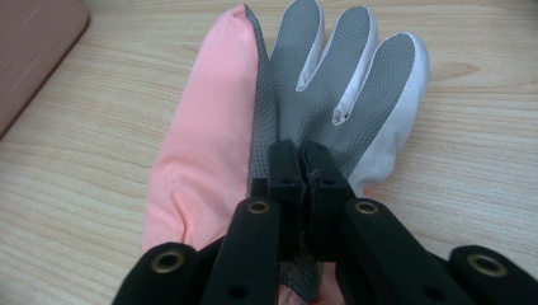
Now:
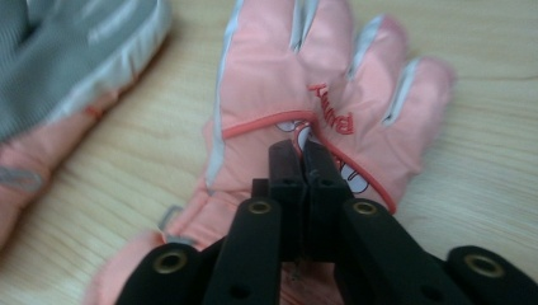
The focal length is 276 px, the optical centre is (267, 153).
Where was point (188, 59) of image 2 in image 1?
[427, 122]
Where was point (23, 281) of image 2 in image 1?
out of view
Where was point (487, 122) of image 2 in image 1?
out of view
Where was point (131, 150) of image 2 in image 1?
hidden
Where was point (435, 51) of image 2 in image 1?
out of view
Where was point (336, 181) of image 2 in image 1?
on the gripper
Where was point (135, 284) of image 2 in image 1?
on the gripper
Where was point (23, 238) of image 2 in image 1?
out of view
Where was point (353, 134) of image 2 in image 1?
out of view
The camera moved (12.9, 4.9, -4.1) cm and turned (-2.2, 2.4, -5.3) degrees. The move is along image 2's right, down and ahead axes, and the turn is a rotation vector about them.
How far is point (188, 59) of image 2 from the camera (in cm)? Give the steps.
In image 1: (427, 122)
Lens distortion: small
Corrected for the turn = (427, 122) rotated by (2.2, -2.4, 5.3) degrees = (415, 126)
Shift in x = 415 - 188 = 227 px
Pixels from centre = 415 - 267 = 148 px
Depth = (focal length * move right - pixels from centre * move ahead) / shift = (276 * 12.9 - 148 * (-4.1)) / 227 = (3560.4 - (-606.8)) / 227 = 4167.2 / 227 = 18.4 cm
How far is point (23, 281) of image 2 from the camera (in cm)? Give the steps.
In image 1: out of view, so can't triangulate
Depth ~ 13.4 cm
